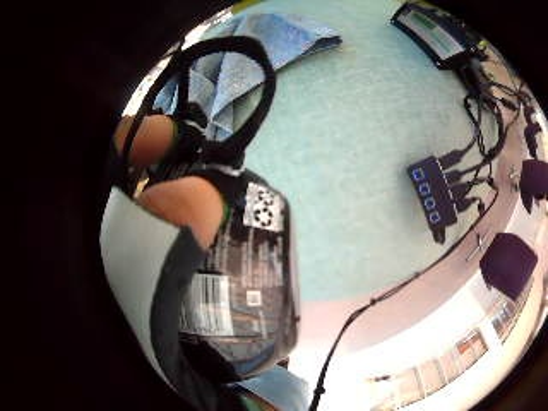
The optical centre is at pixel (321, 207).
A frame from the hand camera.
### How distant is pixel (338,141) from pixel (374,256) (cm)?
16.6 cm

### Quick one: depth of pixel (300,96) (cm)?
12.7 cm

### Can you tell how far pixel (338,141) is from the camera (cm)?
14.4 cm

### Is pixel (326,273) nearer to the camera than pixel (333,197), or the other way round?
Pixel (333,197)

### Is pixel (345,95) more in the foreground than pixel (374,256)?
Yes

